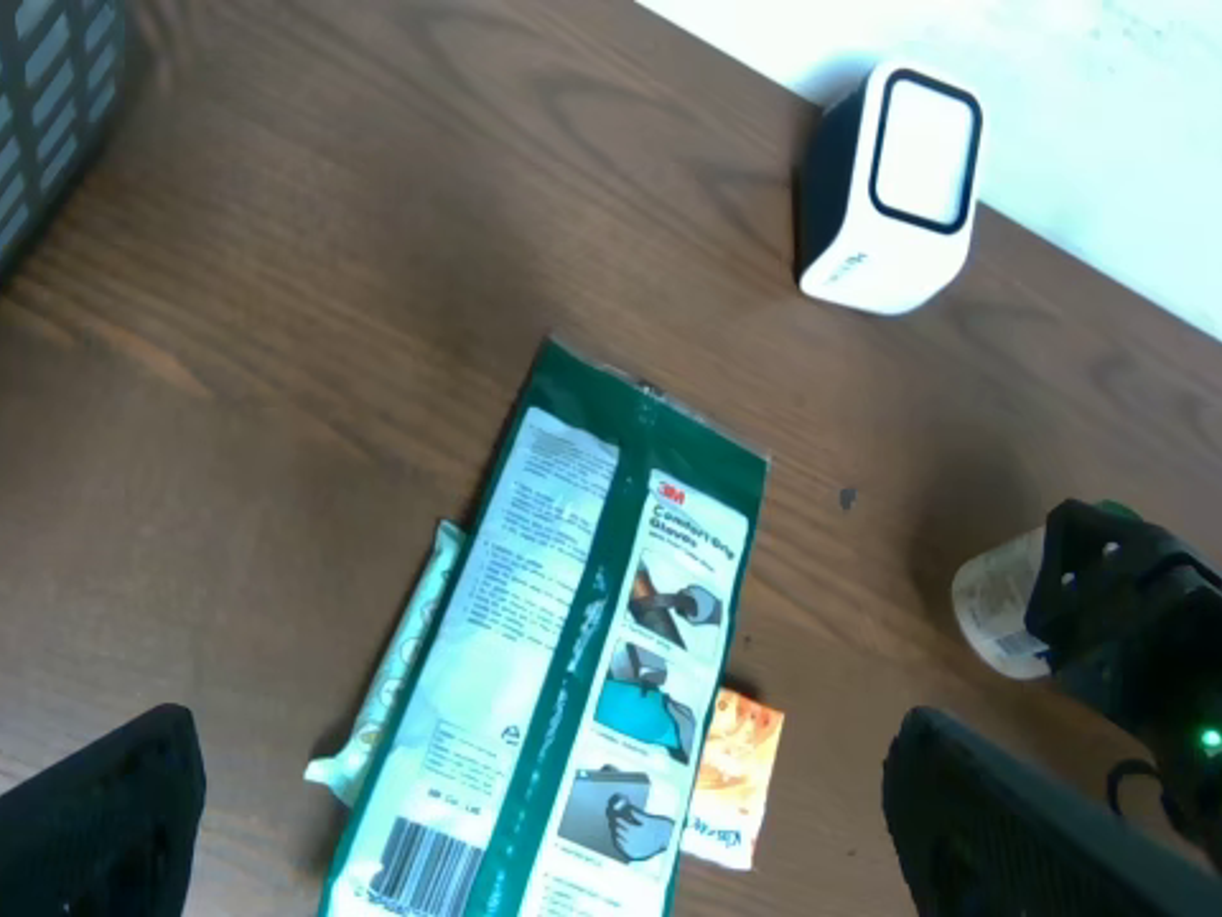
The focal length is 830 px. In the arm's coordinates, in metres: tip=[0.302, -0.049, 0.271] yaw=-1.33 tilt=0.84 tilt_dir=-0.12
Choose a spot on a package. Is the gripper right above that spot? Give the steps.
Package: at (518, 816)
Spot straight below the gripper: (282, 728)
Gap right in the image ≈ 0.088 m
Gap up in the image ≈ -0.032 m
Image right, in the arm's axes = (cos(yaw), sin(yaw)) = (cos(-1.33), sin(-1.33)) = (0.238, -0.971)
Image up, in the arm's axes = (-sin(yaw), cos(yaw)) = (0.971, 0.238)
Move = gap right × image right + gap up × image up = 0.088 × (0.238, -0.971) + (-0.032) × (0.971, 0.238) = (-0.010, -0.093) m
New position = tip + move = (0.302, -0.049) + (-0.010, -0.093) = (0.292, -0.142) m
Length of the move = √((-0.010)² + (-0.093)²) = 0.094 m
Lined up (within 0.02 m)? 0.094 ≥ 0.02, so no
